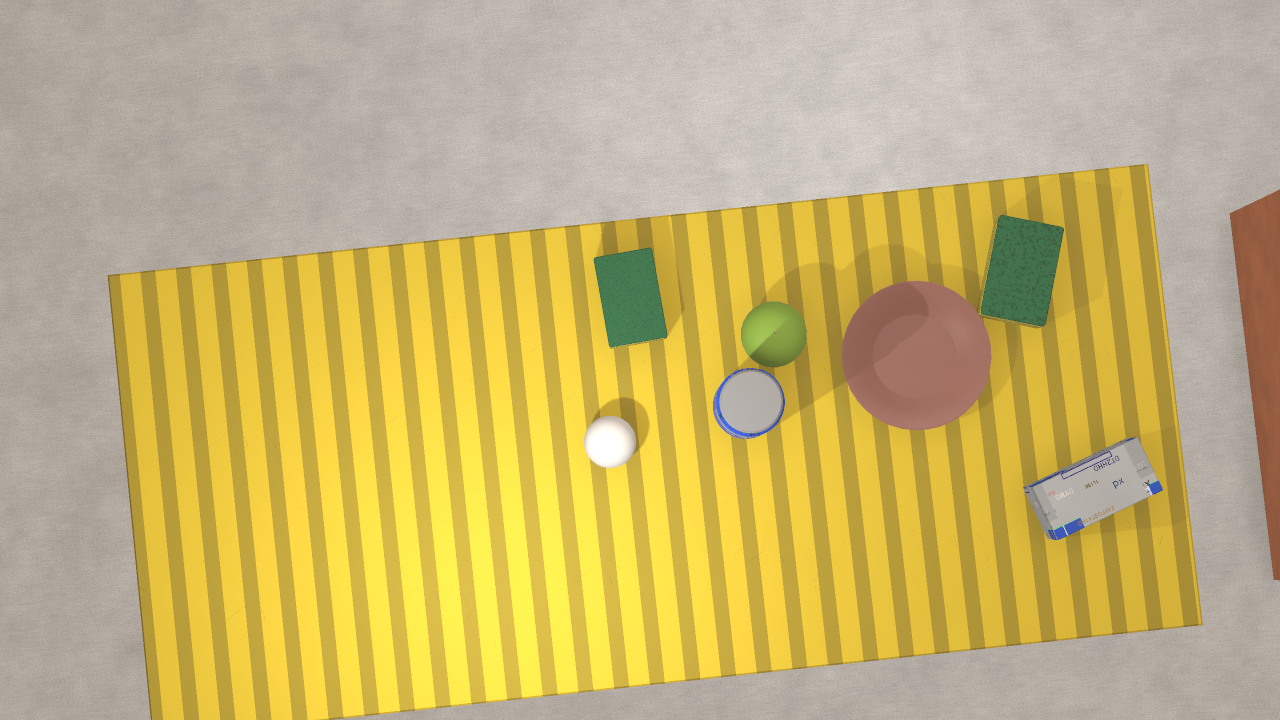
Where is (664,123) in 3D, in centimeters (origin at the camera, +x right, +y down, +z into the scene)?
(3.5, -34.1, 373.7)

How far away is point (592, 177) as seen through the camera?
146.94 inches

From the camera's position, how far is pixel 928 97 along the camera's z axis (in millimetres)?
3740

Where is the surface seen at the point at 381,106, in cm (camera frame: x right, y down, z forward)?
(-37.3, -36.6, 373.7)

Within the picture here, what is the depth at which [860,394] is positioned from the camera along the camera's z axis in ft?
9.246

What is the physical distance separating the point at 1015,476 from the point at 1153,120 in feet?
3.524

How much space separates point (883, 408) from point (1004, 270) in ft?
0.652

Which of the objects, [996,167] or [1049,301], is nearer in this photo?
[1049,301]

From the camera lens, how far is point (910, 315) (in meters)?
2.838

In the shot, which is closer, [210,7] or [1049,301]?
[1049,301]

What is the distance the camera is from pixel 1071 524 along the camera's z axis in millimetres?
2759

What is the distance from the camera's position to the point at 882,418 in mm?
2815

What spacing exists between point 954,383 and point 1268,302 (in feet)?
2.974

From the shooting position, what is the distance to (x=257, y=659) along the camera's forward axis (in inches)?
111.04

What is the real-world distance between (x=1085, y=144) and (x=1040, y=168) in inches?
2.91

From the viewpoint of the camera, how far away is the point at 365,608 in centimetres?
282.4

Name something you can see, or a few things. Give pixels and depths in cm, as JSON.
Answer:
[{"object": "box", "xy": [1093, 488], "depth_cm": 276.1}]
